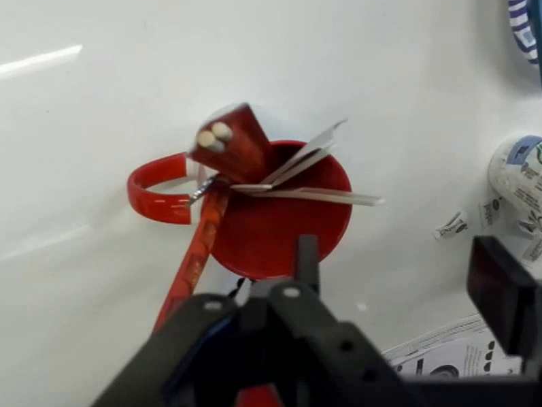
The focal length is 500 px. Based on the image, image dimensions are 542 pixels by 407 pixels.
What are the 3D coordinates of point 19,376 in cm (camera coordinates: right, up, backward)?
(-20.3, -14.0, -41.6)

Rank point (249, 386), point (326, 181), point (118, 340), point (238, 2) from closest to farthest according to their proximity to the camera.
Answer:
point (249, 386)
point (326, 181)
point (238, 2)
point (118, 340)

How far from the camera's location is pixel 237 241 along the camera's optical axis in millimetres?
311

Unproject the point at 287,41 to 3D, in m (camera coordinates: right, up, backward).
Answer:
(0.012, 0.114, -0.356)

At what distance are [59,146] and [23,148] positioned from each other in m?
0.022

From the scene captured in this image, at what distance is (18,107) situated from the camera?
0.332m

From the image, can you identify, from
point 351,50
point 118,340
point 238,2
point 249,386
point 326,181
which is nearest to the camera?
point 249,386

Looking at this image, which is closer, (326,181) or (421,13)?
(326,181)

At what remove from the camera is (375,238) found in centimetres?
45.0

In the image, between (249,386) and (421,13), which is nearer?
(249,386)

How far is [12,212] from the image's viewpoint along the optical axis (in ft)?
1.177

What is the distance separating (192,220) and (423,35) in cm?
23.2

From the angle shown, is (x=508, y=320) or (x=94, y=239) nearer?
(x=508, y=320)

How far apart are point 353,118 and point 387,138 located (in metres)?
0.038

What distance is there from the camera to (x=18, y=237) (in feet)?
1.204

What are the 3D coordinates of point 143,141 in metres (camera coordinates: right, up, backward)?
(-0.089, 0.044, -0.360)

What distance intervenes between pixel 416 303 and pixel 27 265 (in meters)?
0.353

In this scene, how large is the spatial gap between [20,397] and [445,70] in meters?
0.440

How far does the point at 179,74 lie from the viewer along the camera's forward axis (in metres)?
0.347

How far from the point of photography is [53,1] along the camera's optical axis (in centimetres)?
31.2

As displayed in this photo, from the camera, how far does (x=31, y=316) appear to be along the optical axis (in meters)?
0.396

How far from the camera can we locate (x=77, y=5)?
1.037ft

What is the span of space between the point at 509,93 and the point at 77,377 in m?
0.441
